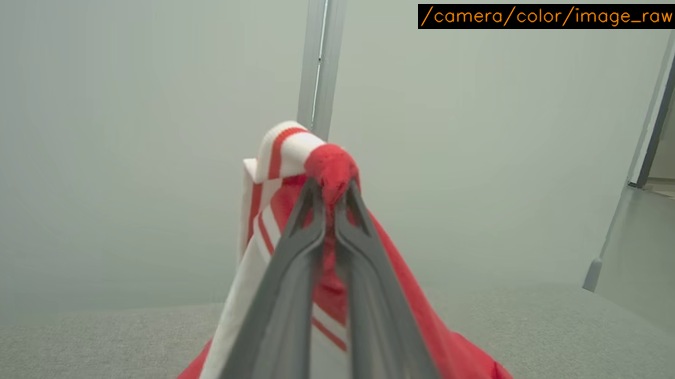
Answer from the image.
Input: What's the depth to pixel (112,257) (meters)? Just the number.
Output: 0.506
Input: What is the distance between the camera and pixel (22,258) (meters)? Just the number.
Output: 0.464
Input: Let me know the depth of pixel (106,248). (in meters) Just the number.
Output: 0.499
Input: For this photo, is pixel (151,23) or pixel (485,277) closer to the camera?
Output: pixel (151,23)
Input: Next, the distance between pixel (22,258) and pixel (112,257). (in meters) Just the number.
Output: 0.128
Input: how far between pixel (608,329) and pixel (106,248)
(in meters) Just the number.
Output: 0.782
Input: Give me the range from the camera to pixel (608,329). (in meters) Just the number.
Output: 0.518
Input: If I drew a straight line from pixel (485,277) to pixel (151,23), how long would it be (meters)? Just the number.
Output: 0.827
